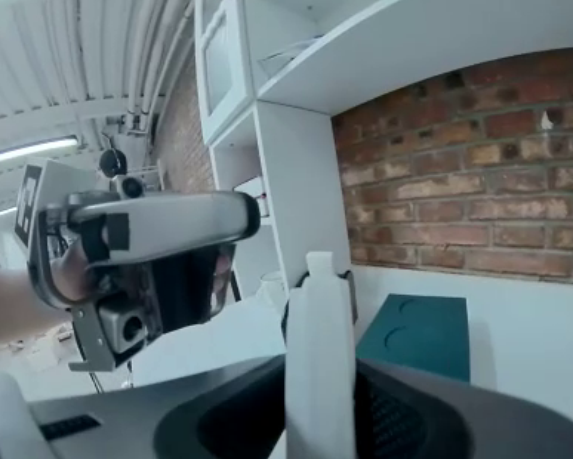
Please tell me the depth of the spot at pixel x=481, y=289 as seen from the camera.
about 34.1cm

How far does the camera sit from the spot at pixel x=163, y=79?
about 189.0cm

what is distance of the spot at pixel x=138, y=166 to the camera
about 336.4cm

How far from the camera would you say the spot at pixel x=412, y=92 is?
about 45.1cm

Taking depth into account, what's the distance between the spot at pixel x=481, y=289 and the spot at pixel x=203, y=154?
about 176.6cm

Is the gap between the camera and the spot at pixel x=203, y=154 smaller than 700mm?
no

